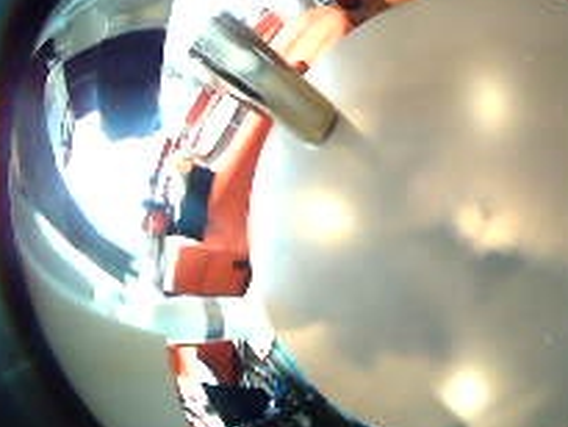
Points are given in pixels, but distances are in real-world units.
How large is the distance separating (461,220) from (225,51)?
37.4 centimetres

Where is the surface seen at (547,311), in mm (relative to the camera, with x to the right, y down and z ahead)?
(233, 123, 84)

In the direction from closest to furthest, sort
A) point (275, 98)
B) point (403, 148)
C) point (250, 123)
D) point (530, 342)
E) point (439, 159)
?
1. point (530, 342)
2. point (439, 159)
3. point (403, 148)
4. point (275, 98)
5. point (250, 123)

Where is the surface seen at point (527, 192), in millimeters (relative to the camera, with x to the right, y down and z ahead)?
(247, -10, 114)

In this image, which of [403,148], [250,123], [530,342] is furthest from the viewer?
[250,123]

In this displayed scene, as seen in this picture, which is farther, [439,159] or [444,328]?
[439,159]

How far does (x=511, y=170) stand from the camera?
13.0cm

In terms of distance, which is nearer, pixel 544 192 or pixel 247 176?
pixel 544 192

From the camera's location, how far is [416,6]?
0.889 ft

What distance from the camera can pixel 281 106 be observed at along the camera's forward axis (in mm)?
322

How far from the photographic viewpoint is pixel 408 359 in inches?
7.91

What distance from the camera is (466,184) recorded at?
17.4cm

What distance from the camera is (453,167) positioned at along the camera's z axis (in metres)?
0.191

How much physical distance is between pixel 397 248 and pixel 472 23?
0.435 metres

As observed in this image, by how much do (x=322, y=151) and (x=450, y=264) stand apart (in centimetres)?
29.7

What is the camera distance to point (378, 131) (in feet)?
0.964

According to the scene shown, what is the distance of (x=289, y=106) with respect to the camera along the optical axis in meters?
0.323

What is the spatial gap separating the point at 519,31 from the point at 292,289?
606mm

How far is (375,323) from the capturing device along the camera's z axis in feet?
0.803

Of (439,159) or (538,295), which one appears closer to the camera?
(538,295)

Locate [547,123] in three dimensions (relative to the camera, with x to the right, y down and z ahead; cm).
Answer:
(28.9, -9.8, 8.8)

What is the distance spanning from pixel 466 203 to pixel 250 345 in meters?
0.620

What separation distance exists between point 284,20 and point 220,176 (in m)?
2.628
